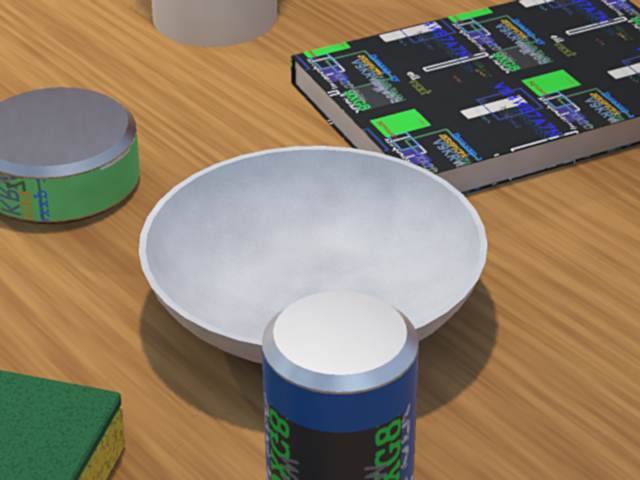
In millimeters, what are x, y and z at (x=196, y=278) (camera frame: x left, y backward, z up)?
(58, -800, -18)

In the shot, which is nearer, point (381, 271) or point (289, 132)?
point (381, 271)

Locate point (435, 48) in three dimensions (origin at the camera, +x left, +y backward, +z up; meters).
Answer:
(-0.066, -0.963, 0.109)

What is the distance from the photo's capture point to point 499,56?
95.5 centimetres

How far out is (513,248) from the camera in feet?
2.75

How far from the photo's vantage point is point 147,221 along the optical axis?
31.11 inches

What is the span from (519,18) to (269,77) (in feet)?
0.50

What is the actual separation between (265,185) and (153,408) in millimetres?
148

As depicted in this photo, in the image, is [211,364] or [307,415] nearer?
[307,415]

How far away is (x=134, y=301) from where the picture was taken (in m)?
0.80

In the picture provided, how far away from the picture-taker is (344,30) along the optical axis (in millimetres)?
1020

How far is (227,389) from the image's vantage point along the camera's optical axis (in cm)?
75.2

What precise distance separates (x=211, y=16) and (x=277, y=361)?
0.47 m

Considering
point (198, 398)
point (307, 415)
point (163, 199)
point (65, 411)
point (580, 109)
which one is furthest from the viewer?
point (580, 109)

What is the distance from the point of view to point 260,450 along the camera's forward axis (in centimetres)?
71.9

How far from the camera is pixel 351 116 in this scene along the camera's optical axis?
0.90 metres

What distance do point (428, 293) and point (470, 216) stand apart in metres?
0.04

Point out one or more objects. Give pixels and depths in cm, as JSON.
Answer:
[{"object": "can", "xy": [65, 155], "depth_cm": 84.4}]
